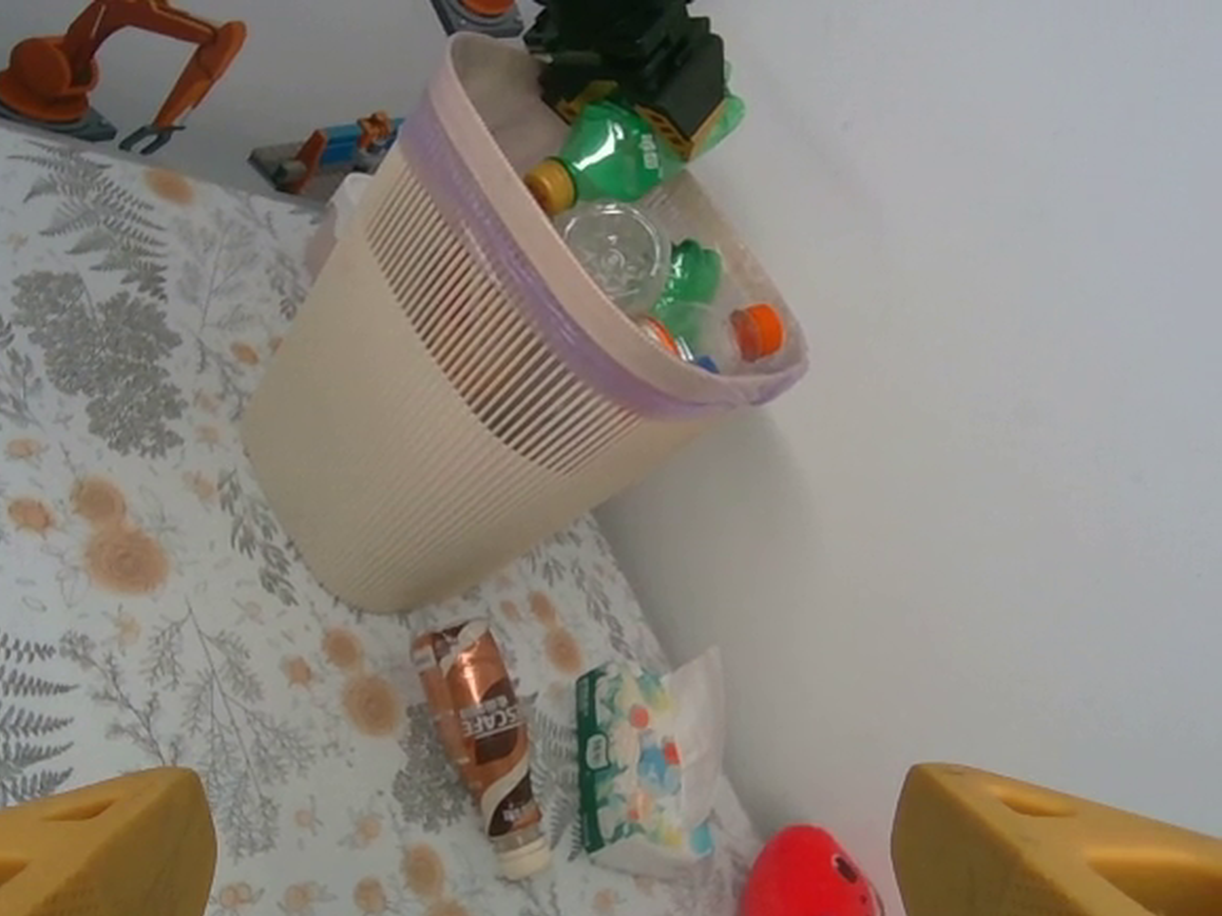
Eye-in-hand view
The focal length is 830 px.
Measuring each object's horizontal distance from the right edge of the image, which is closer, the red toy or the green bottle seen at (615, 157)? The red toy.
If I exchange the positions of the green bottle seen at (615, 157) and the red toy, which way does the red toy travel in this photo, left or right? Left.
